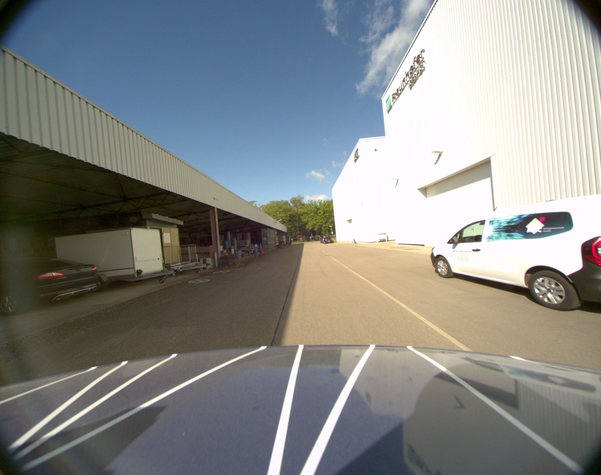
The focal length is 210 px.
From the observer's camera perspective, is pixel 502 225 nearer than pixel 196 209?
Yes

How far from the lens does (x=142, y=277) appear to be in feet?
27.9

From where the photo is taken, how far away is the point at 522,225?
3910 mm

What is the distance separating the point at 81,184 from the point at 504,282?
54.0 feet

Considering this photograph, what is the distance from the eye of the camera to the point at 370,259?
12.9 m

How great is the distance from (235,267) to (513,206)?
13973 mm

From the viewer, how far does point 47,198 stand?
1128 centimetres

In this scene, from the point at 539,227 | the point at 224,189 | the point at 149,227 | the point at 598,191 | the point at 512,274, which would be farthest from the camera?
the point at 224,189

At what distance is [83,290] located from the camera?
255 inches

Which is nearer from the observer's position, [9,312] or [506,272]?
[506,272]

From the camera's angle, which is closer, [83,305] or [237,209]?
[83,305]

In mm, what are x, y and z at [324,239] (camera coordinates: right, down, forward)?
(5454, 44, 51113)

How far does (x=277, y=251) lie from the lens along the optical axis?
31.7m

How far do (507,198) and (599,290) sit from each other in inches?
319

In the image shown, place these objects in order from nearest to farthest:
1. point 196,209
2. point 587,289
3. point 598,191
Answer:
1. point 587,289
2. point 598,191
3. point 196,209

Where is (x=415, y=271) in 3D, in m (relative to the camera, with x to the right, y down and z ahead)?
(4.30, 1.21, 7.99)

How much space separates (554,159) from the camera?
719 centimetres

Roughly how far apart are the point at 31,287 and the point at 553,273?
36.9 feet

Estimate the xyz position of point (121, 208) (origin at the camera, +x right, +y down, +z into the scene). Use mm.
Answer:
(-11604, -2003, 13564)

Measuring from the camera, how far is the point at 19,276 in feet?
18.4

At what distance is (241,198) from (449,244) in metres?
17.0

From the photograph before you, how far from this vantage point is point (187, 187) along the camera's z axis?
10331 mm

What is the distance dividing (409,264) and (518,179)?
17.5 feet
